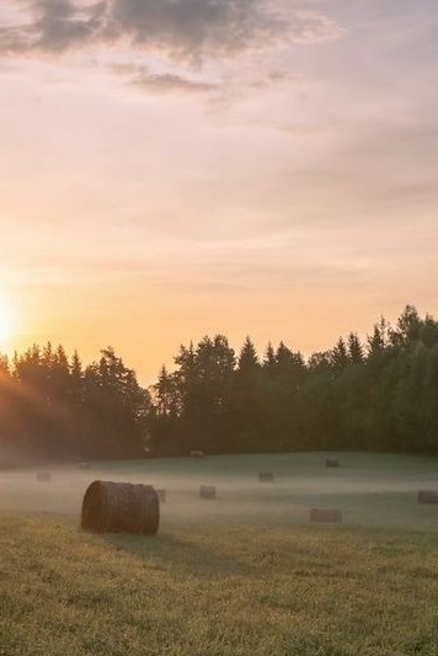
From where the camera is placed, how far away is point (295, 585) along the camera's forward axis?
1221 centimetres

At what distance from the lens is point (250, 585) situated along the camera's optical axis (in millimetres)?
12116

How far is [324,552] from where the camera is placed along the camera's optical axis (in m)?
15.8

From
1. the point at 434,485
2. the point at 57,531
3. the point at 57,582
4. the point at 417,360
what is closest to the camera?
the point at 57,582

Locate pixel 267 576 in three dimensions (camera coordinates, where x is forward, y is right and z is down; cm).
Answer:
(1307, 77, 392)

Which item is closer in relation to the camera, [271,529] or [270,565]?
[270,565]

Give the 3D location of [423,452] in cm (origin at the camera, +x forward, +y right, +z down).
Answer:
(7154, 1747, 1063)

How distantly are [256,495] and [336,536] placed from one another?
18536mm

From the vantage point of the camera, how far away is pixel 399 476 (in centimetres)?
5098

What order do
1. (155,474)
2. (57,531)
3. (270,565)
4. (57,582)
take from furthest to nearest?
1. (155,474)
2. (57,531)
3. (270,565)
4. (57,582)

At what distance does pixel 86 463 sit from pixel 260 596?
2446 inches

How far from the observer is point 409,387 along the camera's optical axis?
70.8 metres

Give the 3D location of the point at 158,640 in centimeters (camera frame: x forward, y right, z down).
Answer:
(863, -64, 328)

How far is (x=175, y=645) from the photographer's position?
8309 mm

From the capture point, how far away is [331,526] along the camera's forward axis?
70.6 feet

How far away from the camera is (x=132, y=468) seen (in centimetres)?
6518

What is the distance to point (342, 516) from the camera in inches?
1007

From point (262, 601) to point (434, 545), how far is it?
23.9 feet

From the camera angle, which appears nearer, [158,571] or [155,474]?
[158,571]

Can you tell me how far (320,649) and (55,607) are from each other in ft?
11.6

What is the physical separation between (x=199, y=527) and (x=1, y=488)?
23.2 metres

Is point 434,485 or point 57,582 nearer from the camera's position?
point 57,582

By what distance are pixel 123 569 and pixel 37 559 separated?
66.7 inches
